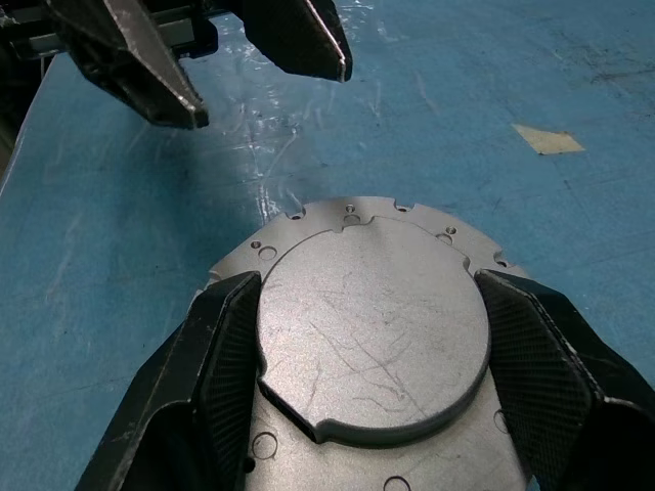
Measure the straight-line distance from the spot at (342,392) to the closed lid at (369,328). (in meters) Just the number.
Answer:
0.016
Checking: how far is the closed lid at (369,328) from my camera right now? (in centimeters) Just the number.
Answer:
8.7
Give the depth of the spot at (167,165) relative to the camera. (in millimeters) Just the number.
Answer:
204
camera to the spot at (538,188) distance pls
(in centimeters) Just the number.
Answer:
18.4
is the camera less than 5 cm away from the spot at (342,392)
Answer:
no
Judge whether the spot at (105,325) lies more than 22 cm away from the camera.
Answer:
no
